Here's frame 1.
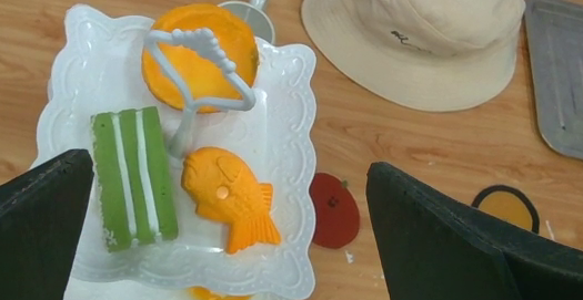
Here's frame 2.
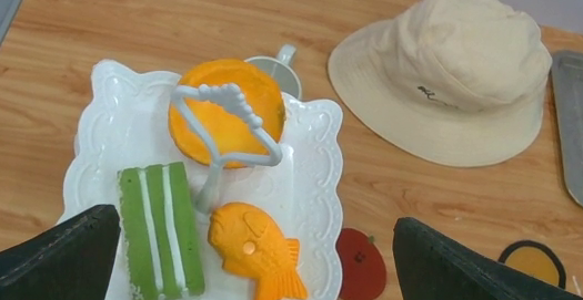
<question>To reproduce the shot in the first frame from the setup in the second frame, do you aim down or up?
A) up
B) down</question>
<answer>B</answer>
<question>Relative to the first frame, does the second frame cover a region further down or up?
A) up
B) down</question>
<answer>A</answer>
